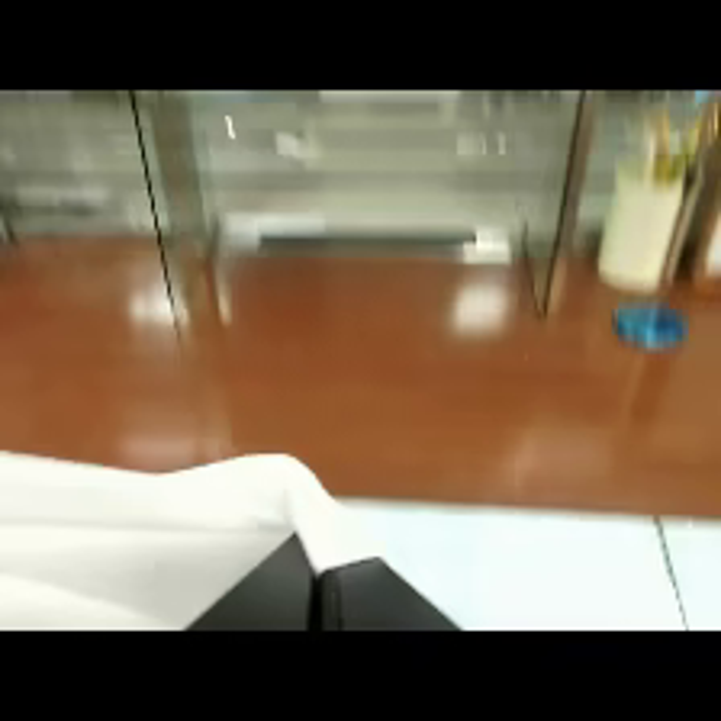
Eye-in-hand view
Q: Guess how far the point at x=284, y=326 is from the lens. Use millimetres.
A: approximately 1013 millimetres
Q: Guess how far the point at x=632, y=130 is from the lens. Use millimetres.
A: approximately 1037 millimetres
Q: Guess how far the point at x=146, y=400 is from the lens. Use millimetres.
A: approximately 881 millimetres
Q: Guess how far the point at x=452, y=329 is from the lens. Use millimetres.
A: approximately 993 millimetres
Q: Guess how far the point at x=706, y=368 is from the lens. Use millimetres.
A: approximately 906 millimetres
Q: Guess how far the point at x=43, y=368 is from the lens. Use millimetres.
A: approximately 945 millimetres
